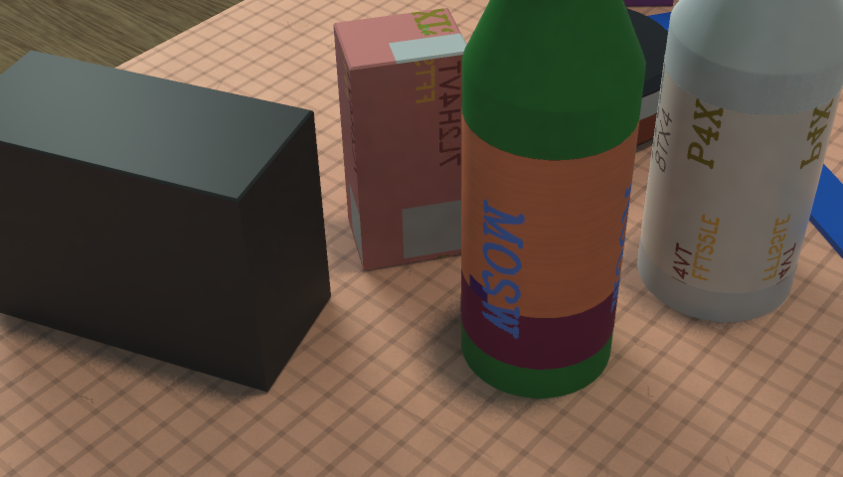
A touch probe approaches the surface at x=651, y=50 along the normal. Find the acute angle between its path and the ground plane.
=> around 90°
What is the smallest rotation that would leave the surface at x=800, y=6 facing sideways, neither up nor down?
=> around 29°
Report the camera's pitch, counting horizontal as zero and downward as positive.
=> around 40°
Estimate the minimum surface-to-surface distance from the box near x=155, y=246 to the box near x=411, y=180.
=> around 0.019m
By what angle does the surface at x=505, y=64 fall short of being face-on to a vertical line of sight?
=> around 67°
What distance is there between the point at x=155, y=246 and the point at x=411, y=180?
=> around 0.104m
